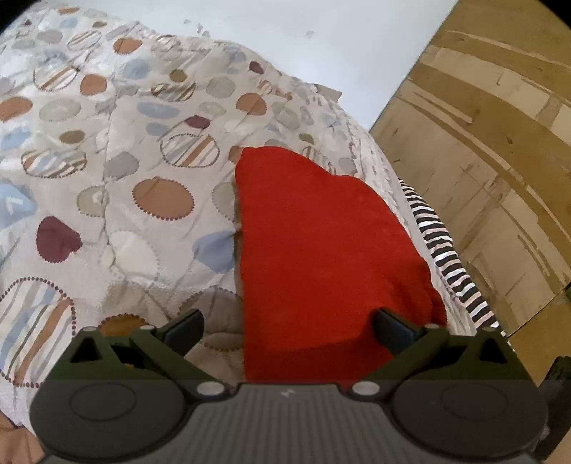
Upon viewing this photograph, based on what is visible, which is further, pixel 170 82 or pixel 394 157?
pixel 394 157

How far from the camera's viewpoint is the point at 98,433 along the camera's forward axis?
0.034 meters

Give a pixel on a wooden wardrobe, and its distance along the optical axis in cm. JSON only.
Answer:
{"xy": [493, 143], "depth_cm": 71.8}

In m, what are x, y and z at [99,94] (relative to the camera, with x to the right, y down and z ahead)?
(-0.303, -0.246, 0.288)

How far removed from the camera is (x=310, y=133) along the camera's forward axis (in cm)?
52.6

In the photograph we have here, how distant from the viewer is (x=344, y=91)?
128.0 cm

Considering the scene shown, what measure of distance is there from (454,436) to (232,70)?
60.6 cm

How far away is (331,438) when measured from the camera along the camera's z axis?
0.042 metres

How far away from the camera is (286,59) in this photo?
1118mm

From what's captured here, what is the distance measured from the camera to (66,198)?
177 mm

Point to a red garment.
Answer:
[321,243]

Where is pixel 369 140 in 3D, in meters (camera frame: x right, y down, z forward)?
(0.224, -0.297, 0.670)

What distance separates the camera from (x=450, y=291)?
0.458 metres

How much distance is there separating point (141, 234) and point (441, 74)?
1.474m

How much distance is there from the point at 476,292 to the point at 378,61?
1.319 m

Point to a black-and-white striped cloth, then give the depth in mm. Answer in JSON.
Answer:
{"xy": [450, 257], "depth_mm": 589}

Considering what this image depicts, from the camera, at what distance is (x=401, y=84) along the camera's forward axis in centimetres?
124.5

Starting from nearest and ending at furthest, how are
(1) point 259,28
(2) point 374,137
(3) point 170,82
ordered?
(3) point 170,82 < (1) point 259,28 < (2) point 374,137

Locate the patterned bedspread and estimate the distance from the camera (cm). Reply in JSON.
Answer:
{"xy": [118, 171], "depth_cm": 23.3}

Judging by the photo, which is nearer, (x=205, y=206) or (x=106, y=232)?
(x=106, y=232)

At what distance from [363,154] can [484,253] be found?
21.93 inches
